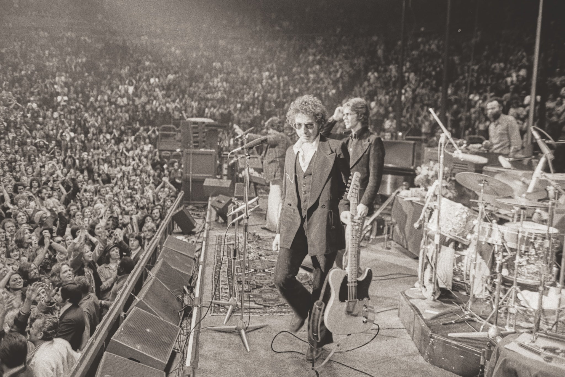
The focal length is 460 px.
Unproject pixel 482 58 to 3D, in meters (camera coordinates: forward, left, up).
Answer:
(12.30, -5.35, 3.46)

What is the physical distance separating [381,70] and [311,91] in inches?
99.3

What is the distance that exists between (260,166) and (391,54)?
8.50 meters

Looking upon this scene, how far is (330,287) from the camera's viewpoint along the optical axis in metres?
2.48

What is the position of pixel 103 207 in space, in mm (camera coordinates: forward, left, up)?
(7625, 2973, -311)

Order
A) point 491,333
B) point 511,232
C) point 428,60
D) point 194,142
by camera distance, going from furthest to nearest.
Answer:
point 428,60 → point 194,142 → point 511,232 → point 491,333

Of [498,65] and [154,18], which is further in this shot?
[154,18]

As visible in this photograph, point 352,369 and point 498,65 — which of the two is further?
point 498,65

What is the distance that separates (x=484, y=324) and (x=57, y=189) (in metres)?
8.11

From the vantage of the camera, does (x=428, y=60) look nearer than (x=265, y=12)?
Yes

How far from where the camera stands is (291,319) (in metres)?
3.31

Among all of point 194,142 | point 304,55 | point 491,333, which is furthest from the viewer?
point 304,55

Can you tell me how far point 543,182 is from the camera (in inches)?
154

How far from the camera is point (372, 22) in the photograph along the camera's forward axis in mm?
18359

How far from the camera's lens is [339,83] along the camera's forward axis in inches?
632

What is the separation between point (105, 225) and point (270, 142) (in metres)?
4.02

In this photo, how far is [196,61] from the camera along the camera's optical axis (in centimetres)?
1778

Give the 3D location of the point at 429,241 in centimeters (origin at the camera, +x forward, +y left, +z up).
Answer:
(380, -121, -44)

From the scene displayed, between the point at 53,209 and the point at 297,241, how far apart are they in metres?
6.05

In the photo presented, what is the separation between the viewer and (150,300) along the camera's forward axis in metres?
3.48

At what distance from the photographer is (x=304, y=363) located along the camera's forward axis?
2666 millimetres

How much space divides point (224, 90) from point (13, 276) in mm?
12994

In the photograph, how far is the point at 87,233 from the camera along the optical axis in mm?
5910
